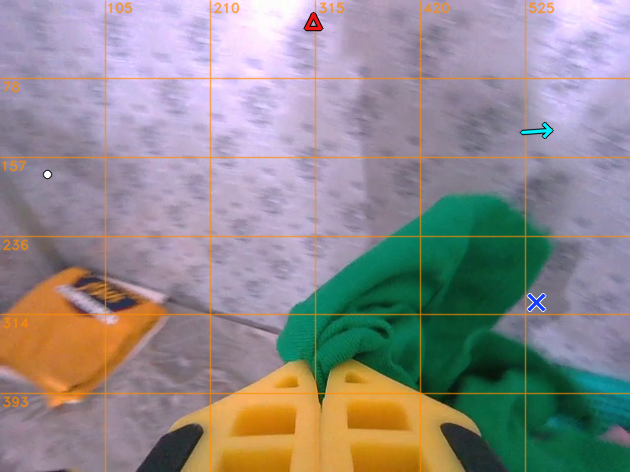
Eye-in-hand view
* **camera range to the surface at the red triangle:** 0.35 meters
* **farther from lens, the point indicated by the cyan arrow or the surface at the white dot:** the surface at the white dot
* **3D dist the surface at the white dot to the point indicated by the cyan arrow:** 0.74 meters
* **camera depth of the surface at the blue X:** 0.46 meters
